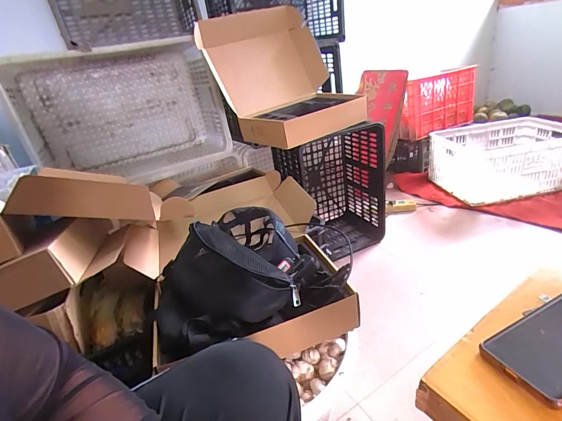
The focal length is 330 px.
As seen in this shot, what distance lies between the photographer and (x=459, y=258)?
1167 mm

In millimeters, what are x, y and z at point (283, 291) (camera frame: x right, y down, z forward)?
(5, 139, 572)

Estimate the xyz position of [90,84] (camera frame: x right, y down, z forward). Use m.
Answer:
(-0.597, -0.396, 1.095)

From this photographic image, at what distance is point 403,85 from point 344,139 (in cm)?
51.1

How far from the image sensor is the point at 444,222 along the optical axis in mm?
1342

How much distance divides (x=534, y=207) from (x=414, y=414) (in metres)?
1.05

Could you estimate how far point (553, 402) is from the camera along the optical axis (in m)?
0.25

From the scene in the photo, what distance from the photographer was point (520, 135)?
65.17 inches

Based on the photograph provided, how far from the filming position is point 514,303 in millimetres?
360

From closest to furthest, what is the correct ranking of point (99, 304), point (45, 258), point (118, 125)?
point (45, 258) < point (99, 304) < point (118, 125)

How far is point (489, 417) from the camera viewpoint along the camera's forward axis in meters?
0.26

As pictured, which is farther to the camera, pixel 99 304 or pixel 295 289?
pixel 99 304

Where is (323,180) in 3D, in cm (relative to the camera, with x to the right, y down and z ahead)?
(17.9, -12.4, 135.8)

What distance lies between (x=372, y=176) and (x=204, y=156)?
622 millimetres

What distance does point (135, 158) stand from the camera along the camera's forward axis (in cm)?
124.9

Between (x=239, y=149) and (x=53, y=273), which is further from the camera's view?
(x=239, y=149)

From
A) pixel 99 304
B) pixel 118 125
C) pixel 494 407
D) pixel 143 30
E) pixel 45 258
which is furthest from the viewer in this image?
pixel 118 125

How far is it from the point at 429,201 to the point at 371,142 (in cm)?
50.4

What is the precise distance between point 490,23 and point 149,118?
230.7 centimetres

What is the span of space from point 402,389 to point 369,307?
0.27 meters

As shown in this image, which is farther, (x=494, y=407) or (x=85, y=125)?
(x=85, y=125)

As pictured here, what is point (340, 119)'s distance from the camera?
103.5cm

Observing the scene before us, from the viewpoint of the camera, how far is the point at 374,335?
925 mm
